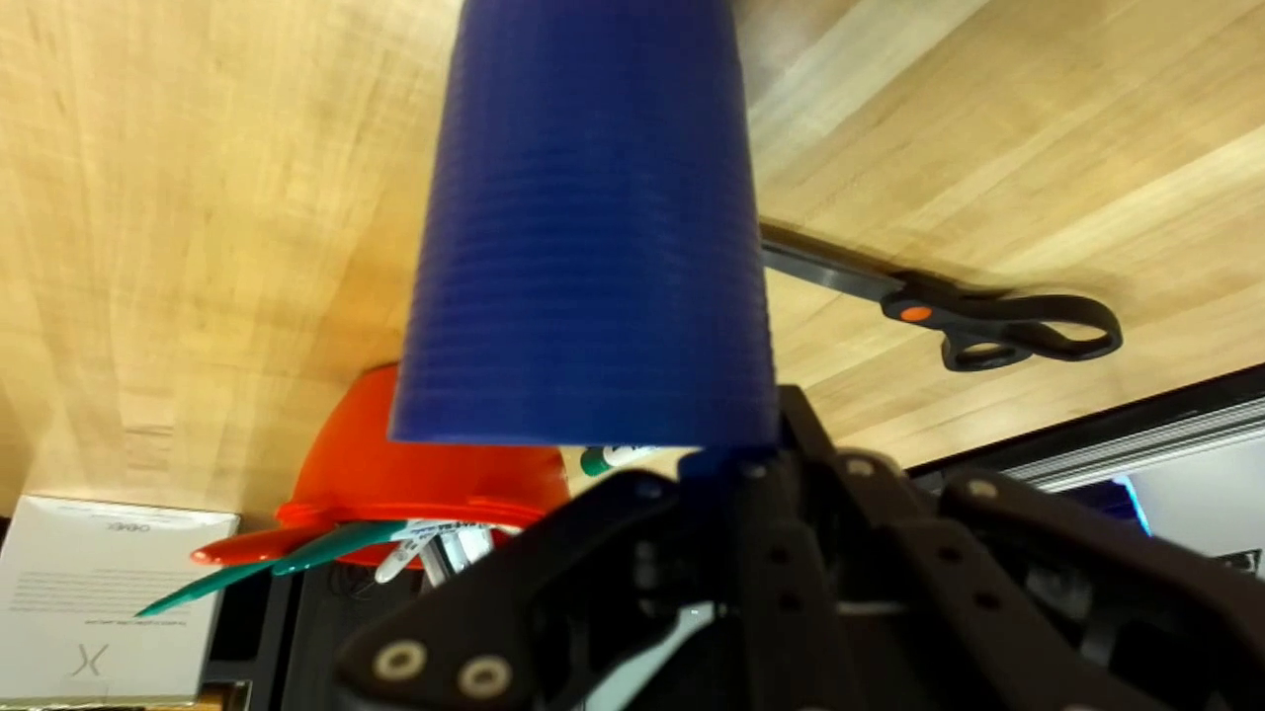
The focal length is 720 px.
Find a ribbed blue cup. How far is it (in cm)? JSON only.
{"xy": [586, 342], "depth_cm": 11.5}
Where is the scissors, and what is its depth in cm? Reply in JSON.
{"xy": [999, 329], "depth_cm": 29.3}
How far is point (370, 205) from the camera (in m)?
0.241
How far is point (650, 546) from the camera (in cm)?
11.4
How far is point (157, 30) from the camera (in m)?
0.179
